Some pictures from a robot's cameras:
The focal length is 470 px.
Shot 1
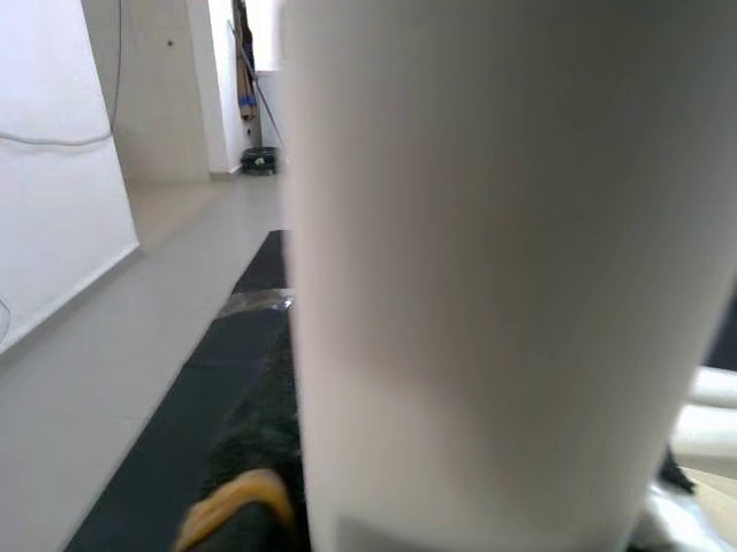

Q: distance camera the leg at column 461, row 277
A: The leg at column 461, row 277 sits about 2.0 inches away.
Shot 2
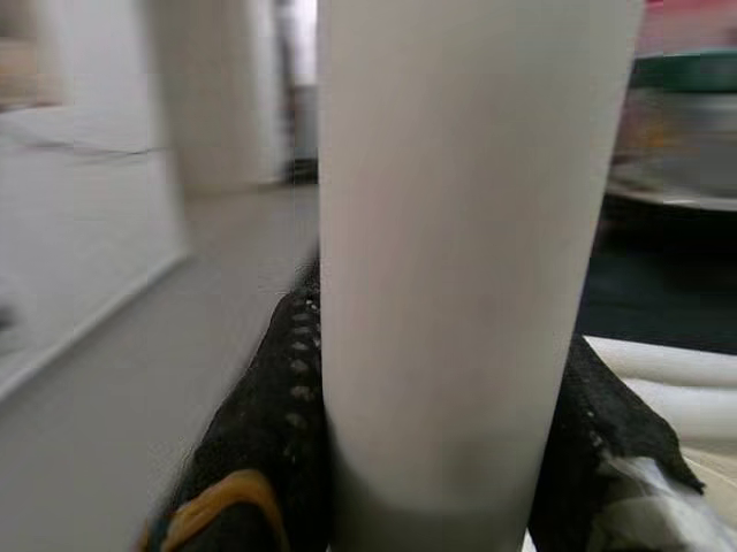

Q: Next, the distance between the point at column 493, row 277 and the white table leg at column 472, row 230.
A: Somewhere around 0.2 inches.
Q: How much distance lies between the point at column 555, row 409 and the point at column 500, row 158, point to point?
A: roughly 1.4 inches
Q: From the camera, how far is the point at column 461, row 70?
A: The point at column 461, row 70 sits about 1.9 inches away.
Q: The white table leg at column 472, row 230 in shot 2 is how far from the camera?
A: 2.0 inches.
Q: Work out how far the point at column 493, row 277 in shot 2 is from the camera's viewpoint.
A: That's 2.0 inches.
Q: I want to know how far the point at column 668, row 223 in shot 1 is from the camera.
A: It's about 1.8 inches away.
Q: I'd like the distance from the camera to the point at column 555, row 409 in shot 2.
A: The depth is 2.5 inches.
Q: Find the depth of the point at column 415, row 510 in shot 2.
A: I'd estimate 2.3 inches.
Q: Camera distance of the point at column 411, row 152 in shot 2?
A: Around 2.0 inches.
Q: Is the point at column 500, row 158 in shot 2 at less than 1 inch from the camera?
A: Nope
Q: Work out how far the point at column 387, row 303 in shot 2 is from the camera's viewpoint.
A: Roughly 2.1 inches from the viewpoint.
